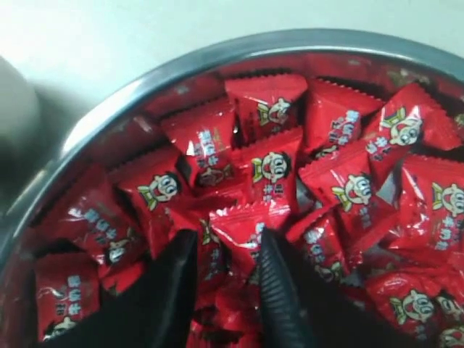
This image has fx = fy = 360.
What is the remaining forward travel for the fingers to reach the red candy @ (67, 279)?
about 0.008 meters
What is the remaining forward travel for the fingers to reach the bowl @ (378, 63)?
about 0.027 meters
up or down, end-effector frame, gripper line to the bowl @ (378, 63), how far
up 0.059 meters
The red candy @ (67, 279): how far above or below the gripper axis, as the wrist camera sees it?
down 0.016 meters
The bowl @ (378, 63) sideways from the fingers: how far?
right 0.052 meters
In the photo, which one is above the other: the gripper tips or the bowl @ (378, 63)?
the bowl @ (378, 63)
